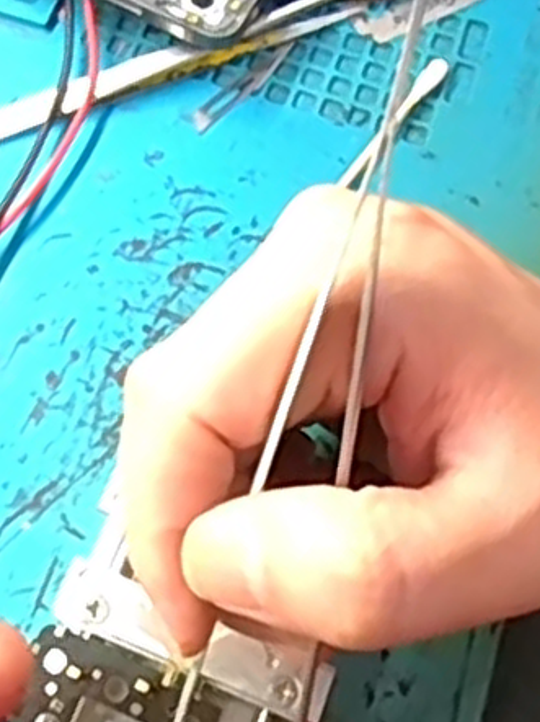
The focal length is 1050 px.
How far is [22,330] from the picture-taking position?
262 millimetres

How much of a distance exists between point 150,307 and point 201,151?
0.160 feet

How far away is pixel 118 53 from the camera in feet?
0.964

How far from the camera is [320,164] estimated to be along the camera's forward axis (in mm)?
287

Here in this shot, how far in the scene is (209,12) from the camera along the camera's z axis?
282mm

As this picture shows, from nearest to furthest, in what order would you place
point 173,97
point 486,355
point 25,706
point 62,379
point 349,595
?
point 349,595 → point 486,355 → point 25,706 → point 62,379 → point 173,97

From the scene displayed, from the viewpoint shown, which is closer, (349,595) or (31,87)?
(349,595)

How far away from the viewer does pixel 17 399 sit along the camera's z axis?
0.840ft

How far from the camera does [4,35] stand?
0.947 feet

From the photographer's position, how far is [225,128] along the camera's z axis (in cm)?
28.8

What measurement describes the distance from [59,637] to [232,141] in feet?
0.465

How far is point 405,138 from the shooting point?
0.293 m

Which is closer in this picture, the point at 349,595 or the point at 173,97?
the point at 349,595

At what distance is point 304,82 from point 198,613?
174 millimetres

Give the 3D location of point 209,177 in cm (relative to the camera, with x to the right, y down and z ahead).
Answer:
(-1.7, -5.0, 28.2)

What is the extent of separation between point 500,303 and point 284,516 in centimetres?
5.0

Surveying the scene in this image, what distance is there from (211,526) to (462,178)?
15.5cm

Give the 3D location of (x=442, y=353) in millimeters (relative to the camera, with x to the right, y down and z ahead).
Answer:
(27, -1, 172)

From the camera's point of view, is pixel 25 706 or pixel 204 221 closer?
pixel 25 706

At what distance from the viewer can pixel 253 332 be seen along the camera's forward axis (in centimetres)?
16.8

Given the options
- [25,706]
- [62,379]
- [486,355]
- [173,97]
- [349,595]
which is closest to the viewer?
[349,595]

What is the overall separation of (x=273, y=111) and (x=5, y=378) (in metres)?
0.106

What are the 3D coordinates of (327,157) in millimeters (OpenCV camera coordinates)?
(15, -56, 287)
